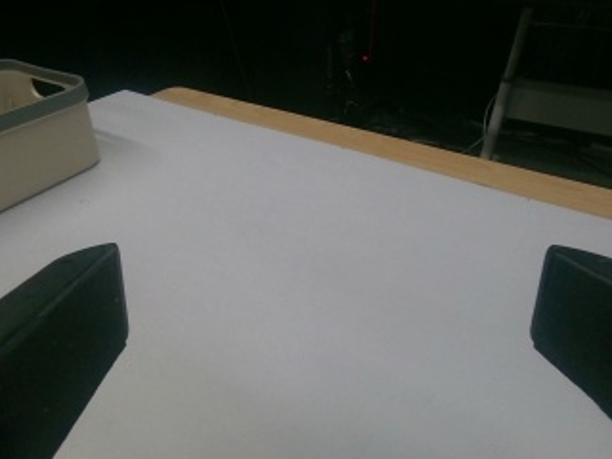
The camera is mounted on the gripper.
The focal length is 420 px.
1. If I'm looking through this camera, how far away is the bare table at (306, 209)?
It's about 0.394 m away.
2. For this image, determine the depth of pixel (349, 62).
I'd estimate 2.008 m.
3. Estimate, in the real 3D scene, the distance from pixel (54, 402) to pixel (192, 23).
Best guess: 1.639 m.
4. Is pixel (568, 119) nearer to the point the photo was taken from than pixel (194, 109)?
nope
5. Report the depth value at pixel (192, 23).
I'd say 1.464 m.
6. How far away does pixel (54, 402) sit from the point where this was shot?
It's about 0.062 m away.
